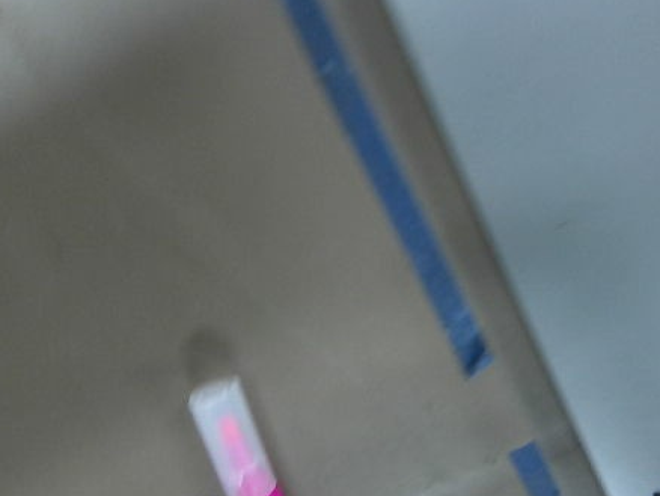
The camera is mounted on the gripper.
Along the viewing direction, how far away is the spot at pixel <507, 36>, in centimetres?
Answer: 19.3 centimetres or so.
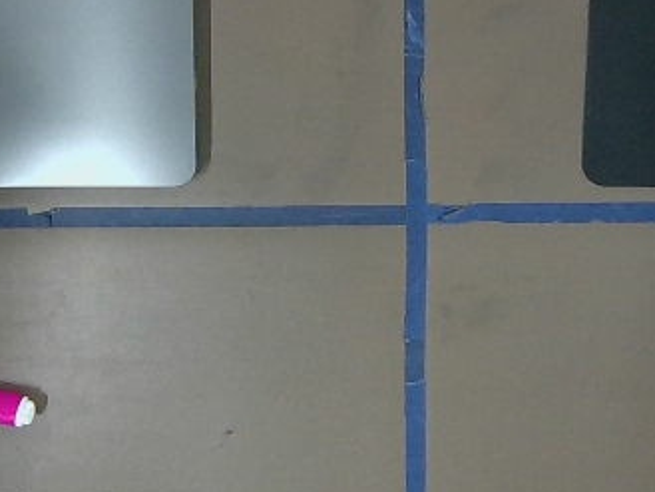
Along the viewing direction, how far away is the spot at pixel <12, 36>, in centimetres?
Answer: 42.8 centimetres or so.
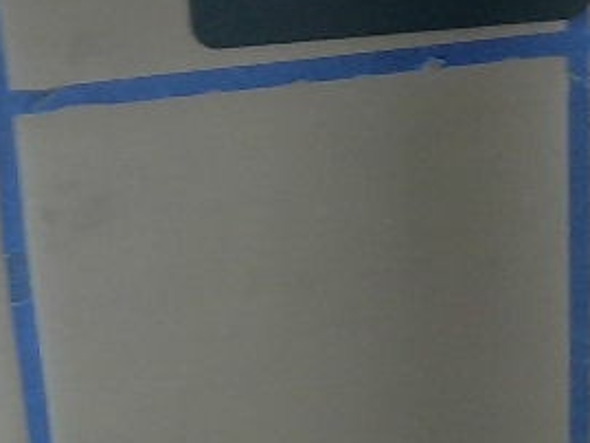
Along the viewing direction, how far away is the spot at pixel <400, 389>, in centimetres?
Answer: 46.1 centimetres or so.
